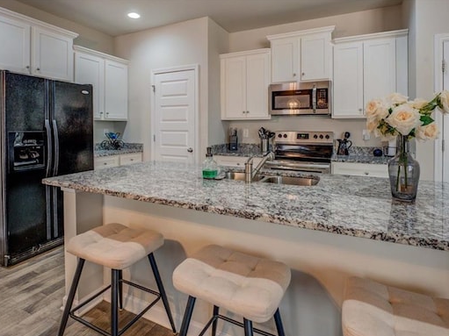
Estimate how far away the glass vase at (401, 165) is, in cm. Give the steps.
Edge pixels: (404, 136), (403, 202)
Real size ≈ 29.0 cm
Size in the image = sqrt((404 - 403)^2 + (202 - 136)^2) = 66 px
Focal length ≈ 300 px
Depth = focal length * real size / size in the image = 300 * 29.0 / 66 = 131.8 cm
